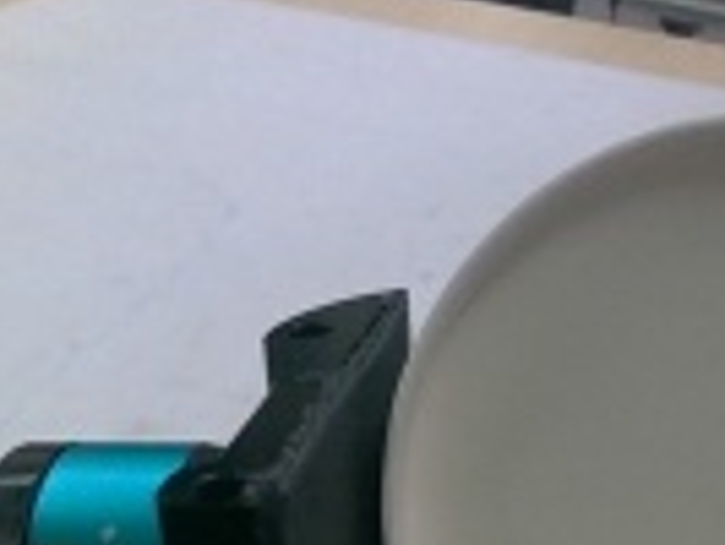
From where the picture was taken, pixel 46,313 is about 0.399 meters away.
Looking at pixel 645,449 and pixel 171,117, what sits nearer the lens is pixel 645,449.
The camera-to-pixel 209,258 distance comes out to 0.428 meters.
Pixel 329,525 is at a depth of 0.081 meters.
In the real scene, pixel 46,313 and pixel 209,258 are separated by 0.057 meters, point to point.
